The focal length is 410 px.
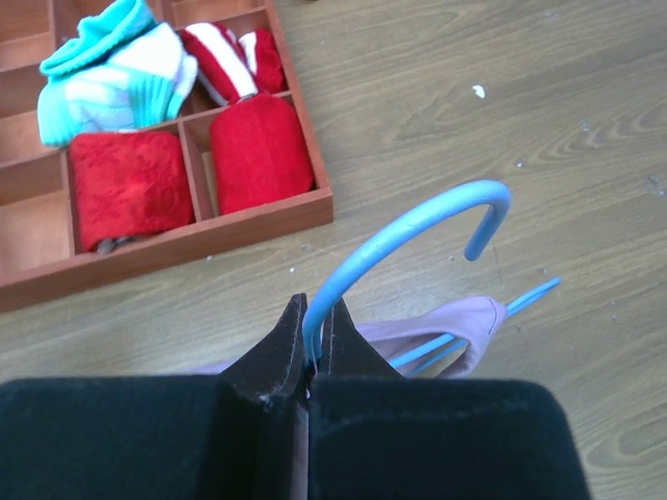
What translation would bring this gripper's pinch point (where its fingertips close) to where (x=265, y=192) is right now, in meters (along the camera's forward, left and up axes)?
(0.131, 0.043, 0.061)

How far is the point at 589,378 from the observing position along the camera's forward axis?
0.283m

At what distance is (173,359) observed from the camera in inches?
11.41

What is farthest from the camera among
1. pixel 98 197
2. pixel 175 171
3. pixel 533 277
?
pixel 533 277

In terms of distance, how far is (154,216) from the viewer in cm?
26.2

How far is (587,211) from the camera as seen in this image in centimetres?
32.0

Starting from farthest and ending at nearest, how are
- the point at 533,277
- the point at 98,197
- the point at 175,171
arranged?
the point at 533,277 → the point at 175,171 → the point at 98,197

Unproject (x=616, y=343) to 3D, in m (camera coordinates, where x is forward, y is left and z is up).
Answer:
(0.290, -0.201, -0.065)

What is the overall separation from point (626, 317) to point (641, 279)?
0.108ft

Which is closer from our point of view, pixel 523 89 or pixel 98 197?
pixel 98 197

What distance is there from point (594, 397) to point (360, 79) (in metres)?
0.308

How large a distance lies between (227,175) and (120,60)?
0.333 ft

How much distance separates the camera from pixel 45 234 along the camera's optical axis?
1.032ft

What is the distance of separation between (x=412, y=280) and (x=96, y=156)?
0.757 ft

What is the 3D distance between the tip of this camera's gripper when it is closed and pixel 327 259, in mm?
162

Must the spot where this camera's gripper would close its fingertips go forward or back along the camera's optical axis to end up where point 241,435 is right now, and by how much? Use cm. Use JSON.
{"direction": "back", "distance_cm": 10.2}

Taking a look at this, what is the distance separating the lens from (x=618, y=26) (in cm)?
37.5

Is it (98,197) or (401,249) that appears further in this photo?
(401,249)

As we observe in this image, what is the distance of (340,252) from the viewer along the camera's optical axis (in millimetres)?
312

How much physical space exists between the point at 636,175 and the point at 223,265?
13.31 inches

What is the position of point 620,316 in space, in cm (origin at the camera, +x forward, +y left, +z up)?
(29.6, -20.8, -4.7)

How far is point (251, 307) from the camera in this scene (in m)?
0.300

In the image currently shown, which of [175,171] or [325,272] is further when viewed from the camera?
[325,272]

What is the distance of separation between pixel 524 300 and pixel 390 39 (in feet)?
0.846

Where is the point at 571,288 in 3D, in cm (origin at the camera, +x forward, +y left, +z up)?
(30.3, -17.5, -2.7)

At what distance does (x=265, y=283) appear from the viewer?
1.003 feet

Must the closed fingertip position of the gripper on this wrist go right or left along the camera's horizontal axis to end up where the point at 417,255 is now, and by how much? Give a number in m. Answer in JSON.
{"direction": "right", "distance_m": 0.068}
